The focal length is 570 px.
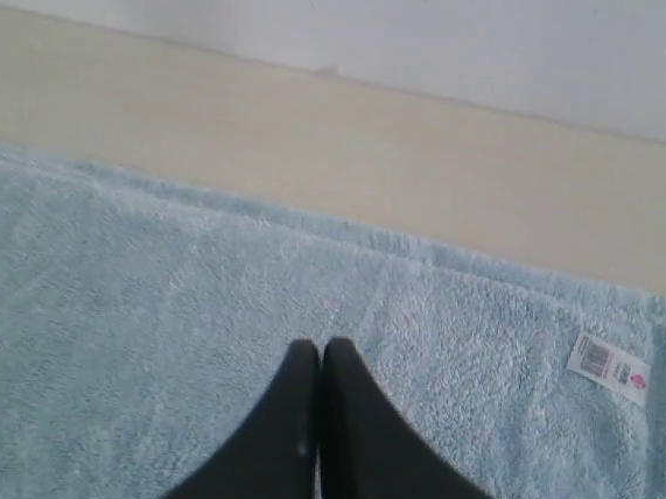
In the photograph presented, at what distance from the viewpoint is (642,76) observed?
1.486 ft

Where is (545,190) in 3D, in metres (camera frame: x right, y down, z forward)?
(0.171, -0.048, 0.467)

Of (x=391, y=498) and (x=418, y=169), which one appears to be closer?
(x=391, y=498)

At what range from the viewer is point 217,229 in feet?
1.466

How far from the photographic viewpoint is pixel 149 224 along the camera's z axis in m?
0.451

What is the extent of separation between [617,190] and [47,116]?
0.506 meters

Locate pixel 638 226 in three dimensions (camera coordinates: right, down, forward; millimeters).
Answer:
(232, -18, 443)

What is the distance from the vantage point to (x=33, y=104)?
1.795 feet

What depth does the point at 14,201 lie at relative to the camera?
18.47 inches

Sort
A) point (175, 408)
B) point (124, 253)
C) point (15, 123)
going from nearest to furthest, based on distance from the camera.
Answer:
point (175, 408)
point (124, 253)
point (15, 123)

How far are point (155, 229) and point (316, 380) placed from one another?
1.239ft

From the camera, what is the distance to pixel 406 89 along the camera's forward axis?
54.3 centimetres

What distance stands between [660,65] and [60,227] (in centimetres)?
48.0

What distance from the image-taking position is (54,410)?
14.27 inches

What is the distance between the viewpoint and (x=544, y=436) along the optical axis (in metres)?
0.349

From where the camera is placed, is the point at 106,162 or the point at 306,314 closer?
the point at 306,314

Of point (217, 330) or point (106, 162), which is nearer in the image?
point (217, 330)

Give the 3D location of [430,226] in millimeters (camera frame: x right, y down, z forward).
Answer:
(76, -18, 446)

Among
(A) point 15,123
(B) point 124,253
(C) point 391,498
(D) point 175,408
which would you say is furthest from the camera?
(A) point 15,123

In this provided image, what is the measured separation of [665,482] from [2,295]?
0.442 metres

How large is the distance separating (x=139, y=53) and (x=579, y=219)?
0.458 metres

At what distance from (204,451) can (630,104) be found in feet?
1.381

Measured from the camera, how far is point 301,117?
0.528 m
